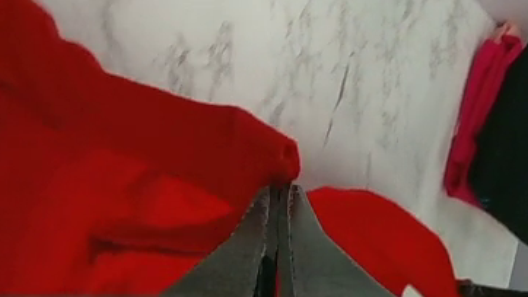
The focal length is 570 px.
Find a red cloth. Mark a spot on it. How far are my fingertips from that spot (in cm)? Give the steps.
Where the fingertips would meet: at (277, 199), depth: about 14.9 cm
Red cloth: at (498, 53), depth: about 74.1 cm
Forward = object depth - fingertip depth = 74.1 - 14.9 = 59.2 cm
Right of the fingertips: about 28.0 cm
Down from the fingertips: about -11.6 cm
Total distance = sqrt(forward^2 + right^2 + down^2) = sqrt(59.2^2 + 28.0^2 + (-11.6)^2) = 66.5 cm
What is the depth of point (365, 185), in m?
0.607
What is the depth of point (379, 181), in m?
0.624
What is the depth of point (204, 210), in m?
0.389
